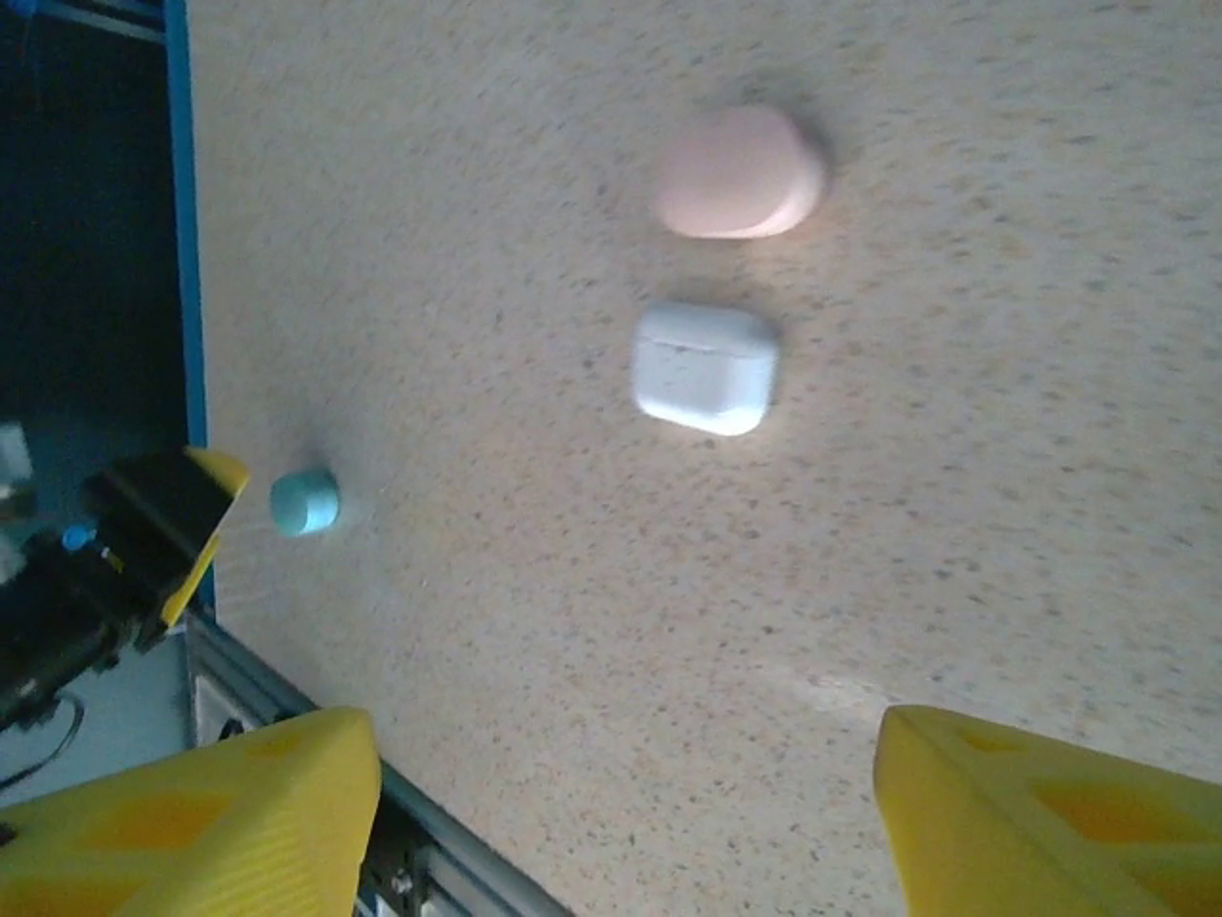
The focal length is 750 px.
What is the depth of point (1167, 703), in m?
0.200
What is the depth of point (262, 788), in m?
0.069
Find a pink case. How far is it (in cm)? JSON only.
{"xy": [737, 172], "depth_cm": 24.1}
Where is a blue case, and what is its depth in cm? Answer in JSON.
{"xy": [306, 501], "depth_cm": 48.1}
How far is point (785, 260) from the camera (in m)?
0.262
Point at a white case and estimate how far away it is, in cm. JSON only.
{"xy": [705, 369], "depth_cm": 26.4}
